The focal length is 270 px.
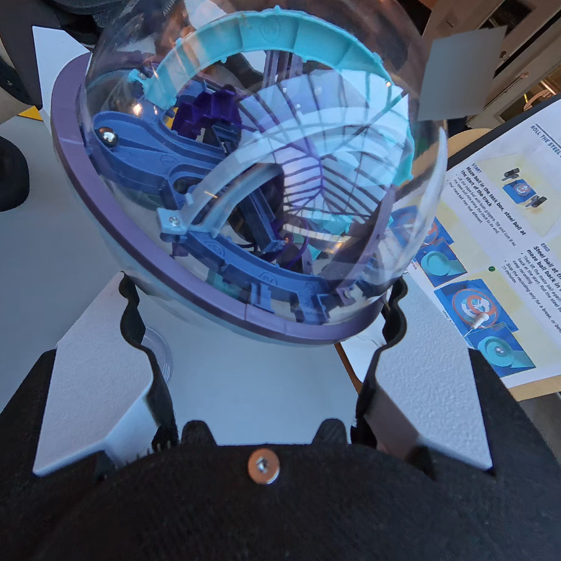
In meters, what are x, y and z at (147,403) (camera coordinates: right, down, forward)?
(-0.034, 0.031, 0.065)

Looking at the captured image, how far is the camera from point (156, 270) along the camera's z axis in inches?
2.94

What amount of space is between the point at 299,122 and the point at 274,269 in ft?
0.152

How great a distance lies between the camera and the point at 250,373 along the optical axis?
0.371 m

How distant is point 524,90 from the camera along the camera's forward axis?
336.9cm

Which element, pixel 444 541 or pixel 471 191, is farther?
pixel 471 191

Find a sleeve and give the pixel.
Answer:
(16,27)

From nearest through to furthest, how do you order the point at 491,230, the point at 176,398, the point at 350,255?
the point at 350,255 → the point at 176,398 → the point at 491,230

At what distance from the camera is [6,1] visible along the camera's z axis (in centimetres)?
12.0

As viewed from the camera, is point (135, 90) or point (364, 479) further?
point (135, 90)

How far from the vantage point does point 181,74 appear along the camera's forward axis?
0.083m

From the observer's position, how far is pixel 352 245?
0.094m

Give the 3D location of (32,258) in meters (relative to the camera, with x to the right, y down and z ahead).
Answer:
(-0.286, -0.025, 0.292)

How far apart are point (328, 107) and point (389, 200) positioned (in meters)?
0.036

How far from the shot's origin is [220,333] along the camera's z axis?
37.6 centimetres

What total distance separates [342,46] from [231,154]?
49 mm

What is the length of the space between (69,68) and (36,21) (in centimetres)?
6.9

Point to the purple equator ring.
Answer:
(116,218)

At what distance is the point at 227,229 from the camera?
0.087m
